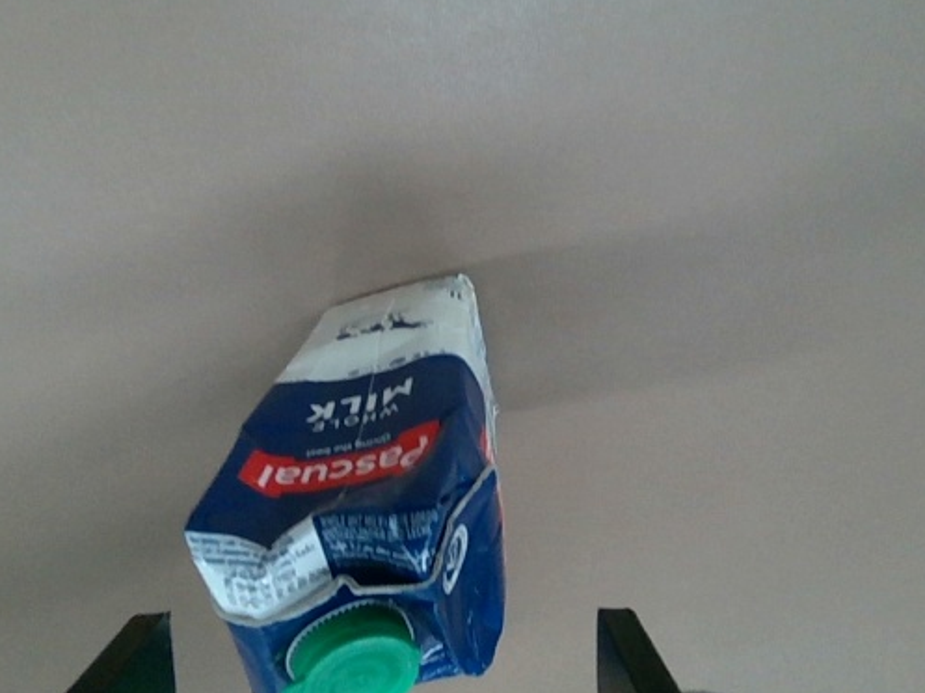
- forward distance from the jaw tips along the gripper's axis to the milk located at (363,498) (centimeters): 1.1
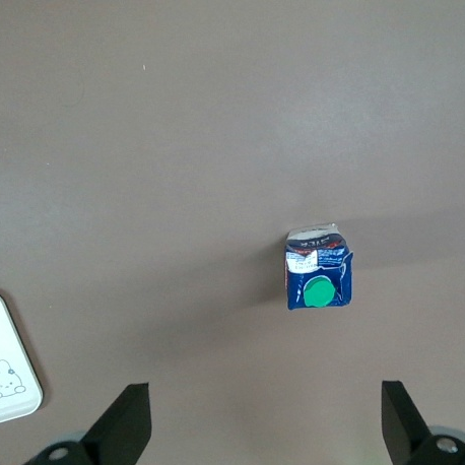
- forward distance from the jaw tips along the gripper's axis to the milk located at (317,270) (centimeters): 24.8
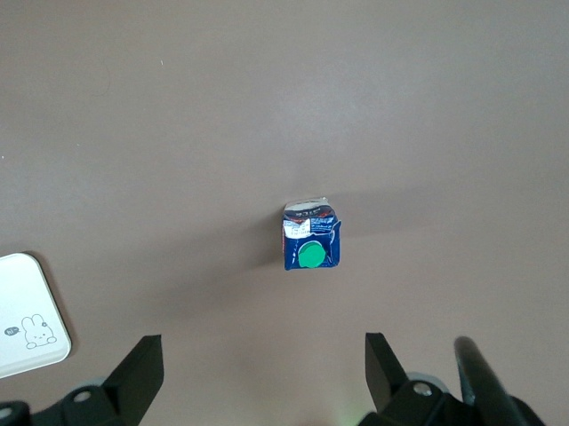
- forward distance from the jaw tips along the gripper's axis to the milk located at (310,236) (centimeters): 25.5
